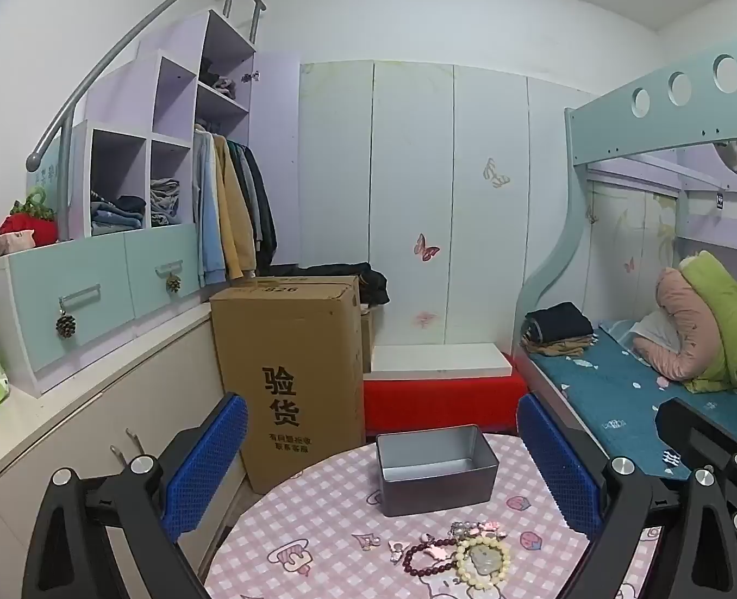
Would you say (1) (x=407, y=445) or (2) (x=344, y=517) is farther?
(1) (x=407, y=445)

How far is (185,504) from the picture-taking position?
0.06 metres

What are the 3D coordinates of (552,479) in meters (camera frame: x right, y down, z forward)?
(0.055, 0.055, 0.080)

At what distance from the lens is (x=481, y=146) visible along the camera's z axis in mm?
1481

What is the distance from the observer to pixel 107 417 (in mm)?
536

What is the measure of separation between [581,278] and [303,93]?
1778 millimetres

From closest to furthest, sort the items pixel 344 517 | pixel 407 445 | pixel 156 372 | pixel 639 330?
pixel 344 517
pixel 407 445
pixel 156 372
pixel 639 330

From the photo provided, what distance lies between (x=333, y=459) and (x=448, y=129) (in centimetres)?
154.0

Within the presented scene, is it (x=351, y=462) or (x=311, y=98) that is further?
(x=311, y=98)

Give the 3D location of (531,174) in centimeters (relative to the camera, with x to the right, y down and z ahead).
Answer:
(82.2, -64.0, 148.8)

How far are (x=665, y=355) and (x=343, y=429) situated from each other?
144.2 cm

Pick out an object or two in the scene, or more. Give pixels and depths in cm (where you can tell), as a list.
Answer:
- cream bead bracelet [483,559]
- dark red bead bracelet [430,557]
- grey tin box [436,467]: 44.1 cm

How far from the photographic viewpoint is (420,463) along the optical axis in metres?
0.45

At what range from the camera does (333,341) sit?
975mm

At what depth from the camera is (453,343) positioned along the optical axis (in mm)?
1729

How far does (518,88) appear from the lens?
1.38 m

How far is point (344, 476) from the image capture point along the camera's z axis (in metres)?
0.43

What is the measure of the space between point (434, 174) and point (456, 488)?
1.47 m
